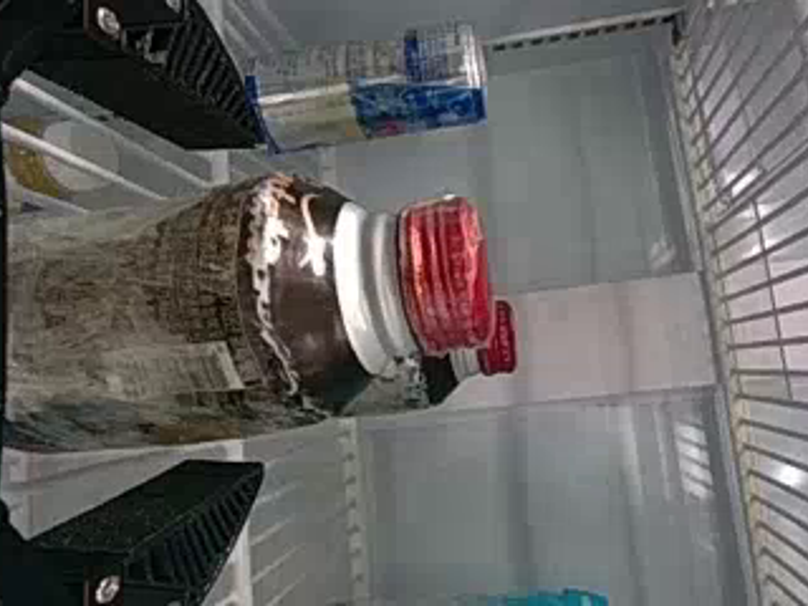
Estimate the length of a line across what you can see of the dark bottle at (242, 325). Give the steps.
Actual size: about 5.6 cm
Edge pixels: (219, 190), (261, 431)
Apparent size = sqrt((261 - 219)^2 + (431 - 190)^2) = 245 px
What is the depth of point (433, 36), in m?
0.28
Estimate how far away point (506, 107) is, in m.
0.45
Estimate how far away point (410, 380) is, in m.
0.26
